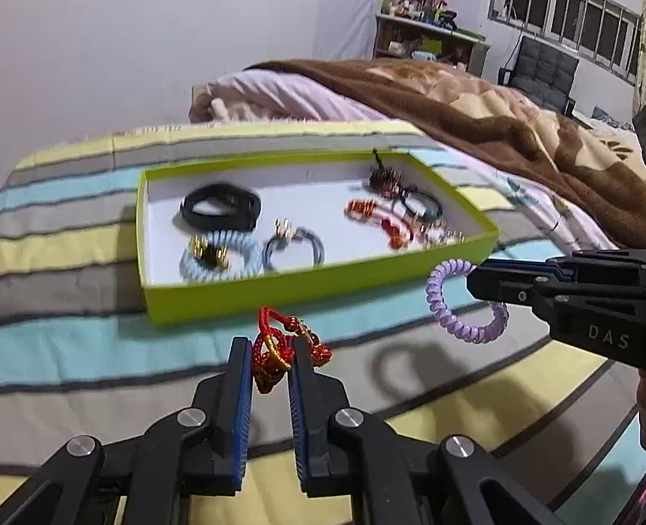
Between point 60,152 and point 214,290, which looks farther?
point 60,152

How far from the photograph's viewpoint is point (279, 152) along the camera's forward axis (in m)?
0.403

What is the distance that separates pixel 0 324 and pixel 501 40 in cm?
290.4

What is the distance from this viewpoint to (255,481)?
0.477 ft

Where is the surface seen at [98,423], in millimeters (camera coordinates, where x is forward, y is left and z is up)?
(145, 112, -85)

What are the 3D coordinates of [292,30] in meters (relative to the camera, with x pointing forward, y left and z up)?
(1.565, 0.116, 1.185)

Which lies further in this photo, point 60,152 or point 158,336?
point 60,152

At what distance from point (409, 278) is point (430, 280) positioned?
0.071m

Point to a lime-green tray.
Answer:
(306, 284)

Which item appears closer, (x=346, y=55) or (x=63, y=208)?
(x=63, y=208)

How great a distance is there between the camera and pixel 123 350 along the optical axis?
182 mm

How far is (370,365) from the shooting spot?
0.685 ft

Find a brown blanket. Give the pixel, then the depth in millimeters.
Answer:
(482, 108), 783 millimeters

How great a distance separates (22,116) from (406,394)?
4.235 feet

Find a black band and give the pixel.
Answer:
(221, 208)

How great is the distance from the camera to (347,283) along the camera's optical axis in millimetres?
238

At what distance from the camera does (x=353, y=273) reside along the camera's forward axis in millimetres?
232

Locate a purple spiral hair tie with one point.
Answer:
(458, 307)

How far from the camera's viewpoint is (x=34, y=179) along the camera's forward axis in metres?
0.298

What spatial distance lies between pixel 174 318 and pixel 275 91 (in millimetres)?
595

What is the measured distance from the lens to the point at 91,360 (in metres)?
0.171

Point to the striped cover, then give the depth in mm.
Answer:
[42, 343], 168 mm
